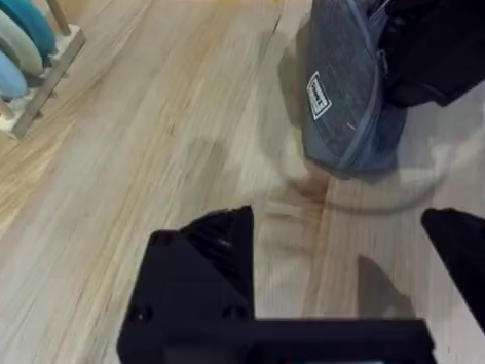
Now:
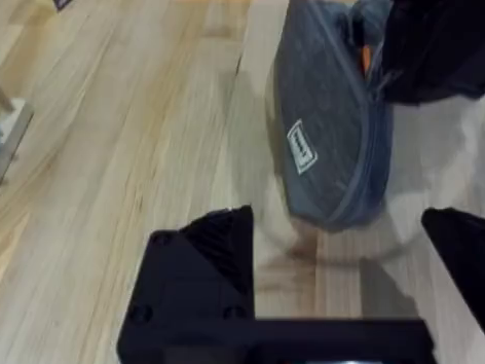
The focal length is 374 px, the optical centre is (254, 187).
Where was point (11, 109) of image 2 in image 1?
[68, 32]
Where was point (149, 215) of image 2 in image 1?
[178, 139]
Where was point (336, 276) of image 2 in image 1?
[341, 216]
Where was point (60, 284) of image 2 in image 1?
[92, 184]
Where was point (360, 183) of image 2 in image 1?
[375, 126]
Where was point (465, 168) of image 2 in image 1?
[479, 142]
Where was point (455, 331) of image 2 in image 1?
[446, 280]
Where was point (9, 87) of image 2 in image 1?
[67, 16]
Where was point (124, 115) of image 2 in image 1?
[167, 53]
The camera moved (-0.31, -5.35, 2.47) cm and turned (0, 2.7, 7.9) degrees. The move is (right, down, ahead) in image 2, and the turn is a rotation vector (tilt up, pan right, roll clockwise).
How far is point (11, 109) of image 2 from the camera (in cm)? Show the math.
Same point in image 1: (68, 32)
Lens distortion: small
With the camera's turn undone = (68, 32) rotated by (0, -2.7, -7.9) degrees = (25, 57)
Shift in y = 57 − 109 = -52 px
Pixels from centre = 57 − 187 = -130 px
Depth = (focal length × move down − pixels from centre × move ahead) / shift = (374 × (-5.35) − (-130) × 2.47) / (-52) = (-2000.9 − (-321.1)) / (-52) = -1679.8 / (-52) = 32.3 cm
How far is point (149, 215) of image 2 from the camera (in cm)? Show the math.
Same point in image 1: (178, 139)
Lens distortion: small
With the camera's turn undone = (178, 139) rotated by (0, -2.7, -7.9) degrees = (154, 151)
Shift in y = 151 − 215 = -64 px
Pixels from centre = 151 − 187 = -36 px
Depth = (focal length × move down − pixels from centre × move ahead) / shift = (374 × (-5.35) − (-36) × 2.47) / (-64) = (-2000.9 − (-88.92)) / (-64) = -1911.98 / (-64) = 29.9 cm
